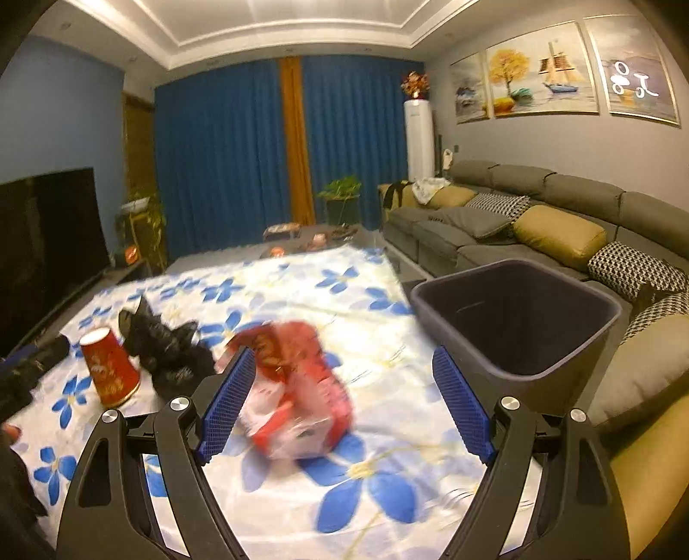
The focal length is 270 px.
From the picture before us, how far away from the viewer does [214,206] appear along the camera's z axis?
2929mm

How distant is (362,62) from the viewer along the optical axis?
8.404 feet

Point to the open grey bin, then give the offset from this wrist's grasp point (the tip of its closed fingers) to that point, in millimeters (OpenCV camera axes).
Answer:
(517,319), offset (307, 30, 264)

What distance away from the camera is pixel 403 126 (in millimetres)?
2989

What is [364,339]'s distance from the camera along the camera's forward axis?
0.336m

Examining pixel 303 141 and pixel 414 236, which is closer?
pixel 414 236

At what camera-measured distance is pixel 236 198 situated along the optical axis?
295.7 cm

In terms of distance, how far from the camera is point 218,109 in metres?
2.483

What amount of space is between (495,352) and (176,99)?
3.875m

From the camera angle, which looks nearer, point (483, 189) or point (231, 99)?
point (483, 189)

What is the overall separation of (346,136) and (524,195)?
2.193 m

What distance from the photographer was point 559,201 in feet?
4.298

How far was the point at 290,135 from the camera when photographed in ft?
9.235

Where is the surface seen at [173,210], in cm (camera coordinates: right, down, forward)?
(-215.3, -90.9, 280.5)

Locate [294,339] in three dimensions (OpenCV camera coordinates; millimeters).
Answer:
(-46, 55, 247)

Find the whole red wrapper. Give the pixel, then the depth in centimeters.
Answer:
(297, 392), 20.8 centimeters

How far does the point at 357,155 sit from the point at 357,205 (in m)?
2.049

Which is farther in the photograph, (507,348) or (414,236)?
(414,236)

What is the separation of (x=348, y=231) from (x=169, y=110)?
10.635ft
